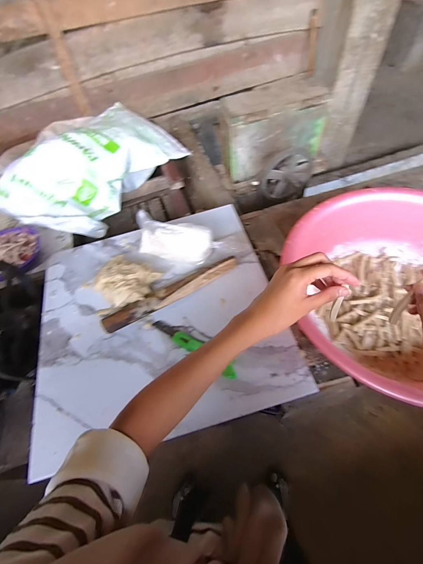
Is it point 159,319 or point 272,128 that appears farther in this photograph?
point 272,128

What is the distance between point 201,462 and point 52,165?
1.319 meters

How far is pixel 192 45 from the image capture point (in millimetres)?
1342

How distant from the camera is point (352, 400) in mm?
1255

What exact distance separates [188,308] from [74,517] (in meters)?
0.388

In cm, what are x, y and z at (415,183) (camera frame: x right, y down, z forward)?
(53.0, -25.6, 72.7)

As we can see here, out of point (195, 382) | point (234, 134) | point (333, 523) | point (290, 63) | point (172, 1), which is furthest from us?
point (290, 63)

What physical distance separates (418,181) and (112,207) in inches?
38.43

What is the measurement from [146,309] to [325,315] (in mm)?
352

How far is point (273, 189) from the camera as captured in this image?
3.390 feet

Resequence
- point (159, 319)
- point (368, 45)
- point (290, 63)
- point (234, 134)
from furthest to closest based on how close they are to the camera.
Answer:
point (290, 63) > point (368, 45) > point (234, 134) > point (159, 319)

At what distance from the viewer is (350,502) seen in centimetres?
106.4

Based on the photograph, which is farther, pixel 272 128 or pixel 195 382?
pixel 272 128

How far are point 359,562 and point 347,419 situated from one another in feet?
1.514

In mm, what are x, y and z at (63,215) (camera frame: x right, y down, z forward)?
(-544, -244, 1026)

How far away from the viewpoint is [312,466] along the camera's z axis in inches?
46.58

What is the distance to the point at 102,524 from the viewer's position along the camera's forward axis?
235 mm

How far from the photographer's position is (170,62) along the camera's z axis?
1360 mm

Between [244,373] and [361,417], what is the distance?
40.38 inches

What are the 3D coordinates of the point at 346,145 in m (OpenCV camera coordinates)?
(0.887, -0.897, 1.835)

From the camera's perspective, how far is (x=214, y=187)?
1114 millimetres

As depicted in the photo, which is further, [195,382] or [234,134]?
[234,134]

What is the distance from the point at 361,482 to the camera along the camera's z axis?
1.079 metres
